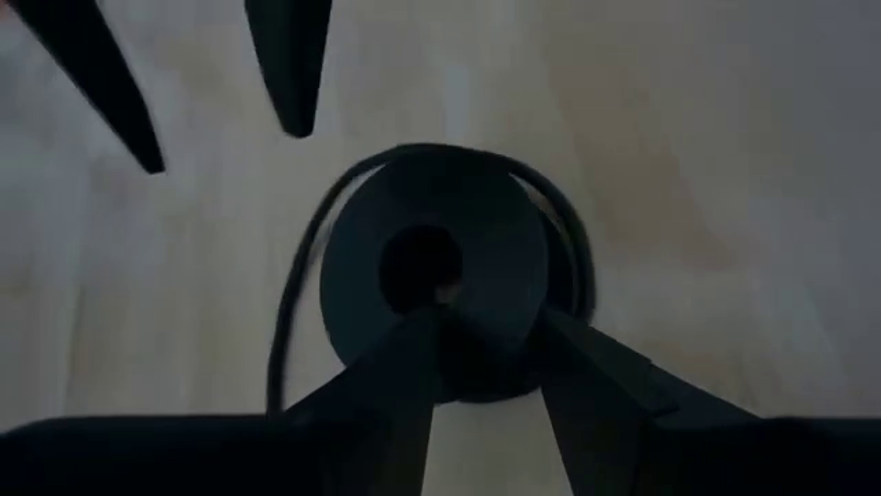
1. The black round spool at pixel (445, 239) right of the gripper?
no
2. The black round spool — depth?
approximately 123mm
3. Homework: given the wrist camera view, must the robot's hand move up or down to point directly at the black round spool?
up
